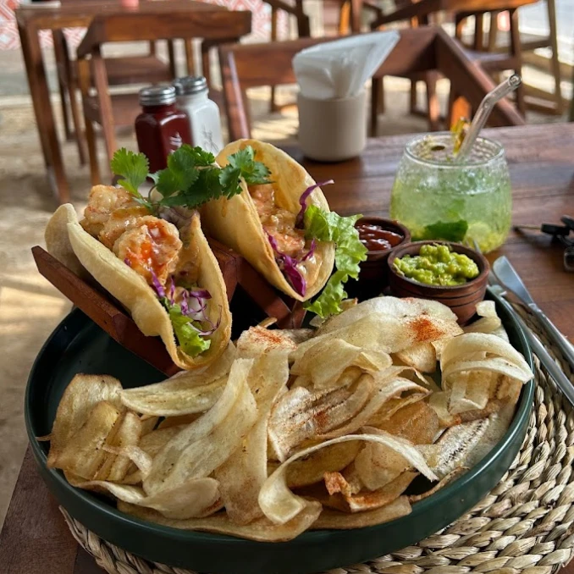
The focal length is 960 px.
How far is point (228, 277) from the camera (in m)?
0.594
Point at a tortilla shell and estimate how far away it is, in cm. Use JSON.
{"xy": [137, 286], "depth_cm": 56.3}
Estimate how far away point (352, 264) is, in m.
0.646
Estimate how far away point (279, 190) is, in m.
0.664
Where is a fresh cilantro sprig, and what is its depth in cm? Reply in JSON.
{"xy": [189, 175], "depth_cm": 60.5}
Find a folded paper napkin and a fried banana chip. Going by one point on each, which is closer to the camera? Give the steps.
Folded paper napkin: pixel (342, 64), depth ≈ 90.9 cm
Fried banana chip: pixel (234, 529), depth ≈ 48.8 cm
Depths: 48.8 < 90.9
Answer: fried banana chip
